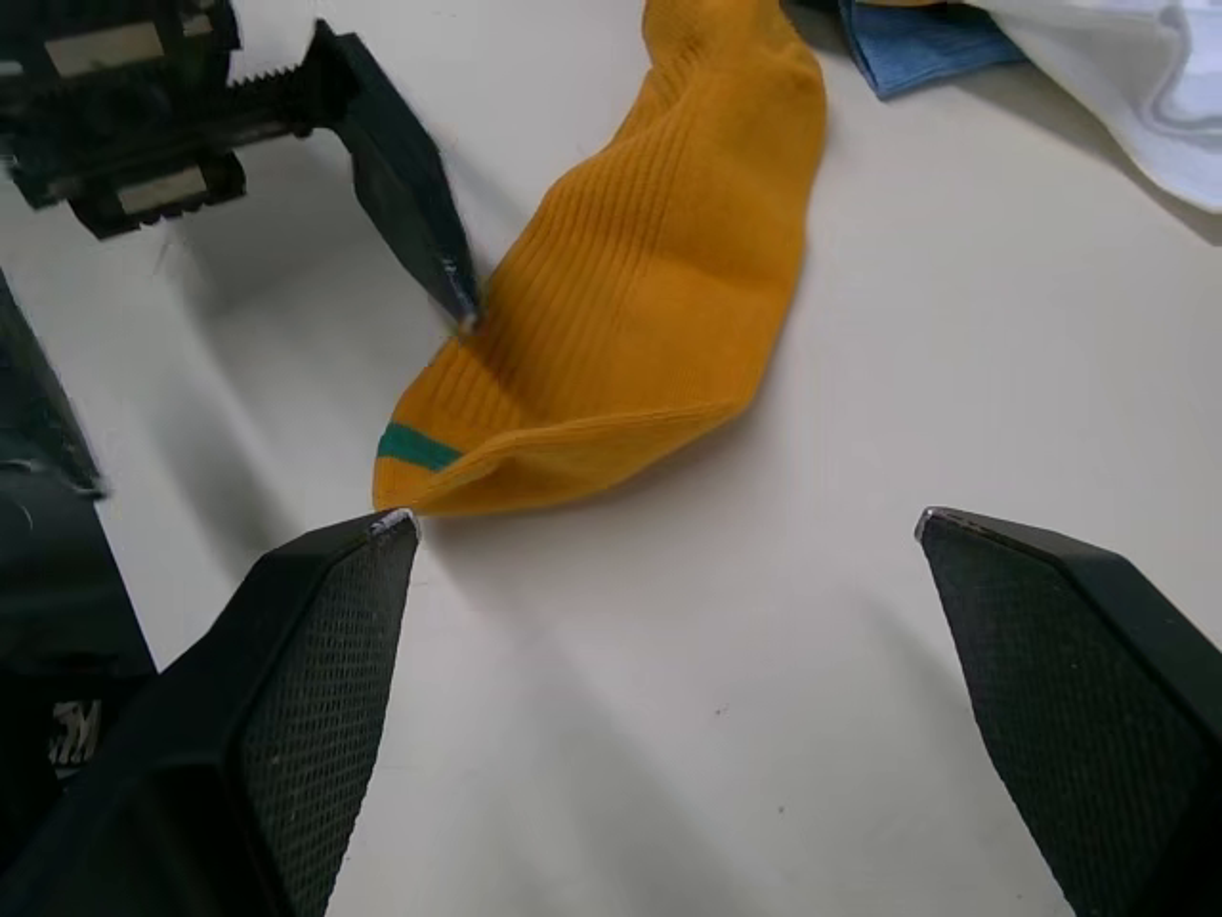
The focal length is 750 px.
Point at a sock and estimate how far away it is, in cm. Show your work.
Location: (638, 300)
Edges: (529, 223), (763, 368)
Size in the image = √((763 − 529)² + (368 − 223)²) = 275 px
Physical size ≈ 7.4 cm
Distance from the camera = focal length × physical size / size in the image = 750 × 7.4 / 275 = 20.2 cm
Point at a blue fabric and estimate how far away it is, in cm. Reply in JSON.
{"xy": [905, 48], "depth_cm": 23.8}
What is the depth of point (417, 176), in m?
0.155
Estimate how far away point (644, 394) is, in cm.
17.8
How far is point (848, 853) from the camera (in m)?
0.143
